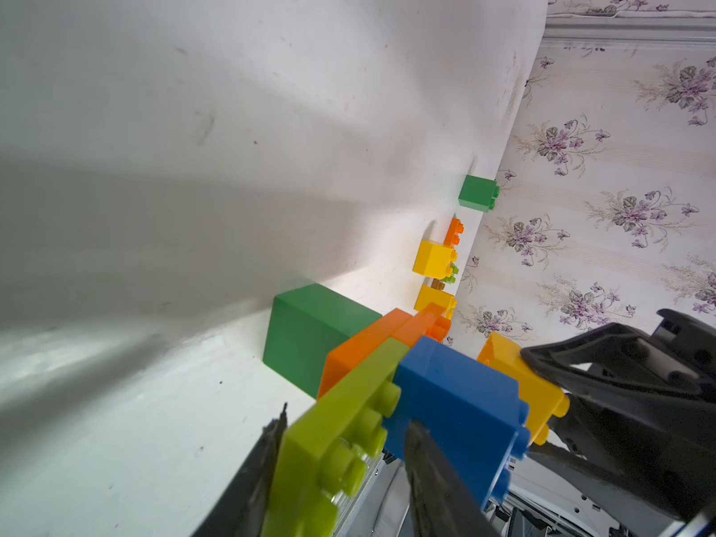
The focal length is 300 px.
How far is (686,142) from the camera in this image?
62.4 cm

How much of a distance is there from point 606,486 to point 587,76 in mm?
810

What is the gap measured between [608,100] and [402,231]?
2.388 ft

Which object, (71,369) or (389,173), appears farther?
(389,173)

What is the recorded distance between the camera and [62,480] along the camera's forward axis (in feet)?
0.247

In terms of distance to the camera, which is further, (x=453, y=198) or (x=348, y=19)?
(x=453, y=198)

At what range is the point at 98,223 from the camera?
0.208ft

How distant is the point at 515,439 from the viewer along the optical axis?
3.68 inches

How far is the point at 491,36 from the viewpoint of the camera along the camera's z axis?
0.292 metres

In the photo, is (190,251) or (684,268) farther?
(684,268)

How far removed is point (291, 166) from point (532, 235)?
0.806m

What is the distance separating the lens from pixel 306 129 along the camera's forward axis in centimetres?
10.9

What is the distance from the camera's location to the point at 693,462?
0.149 meters

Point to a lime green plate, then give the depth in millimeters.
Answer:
[343,432], 70 millimeters

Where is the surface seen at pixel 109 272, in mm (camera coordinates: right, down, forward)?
(-58, 1, 69)

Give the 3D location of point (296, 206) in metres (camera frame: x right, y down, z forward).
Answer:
(-0.025, -0.023, 0.119)

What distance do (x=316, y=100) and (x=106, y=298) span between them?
87 mm

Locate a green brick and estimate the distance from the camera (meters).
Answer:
(309, 335), 0.124 meters

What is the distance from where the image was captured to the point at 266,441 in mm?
81
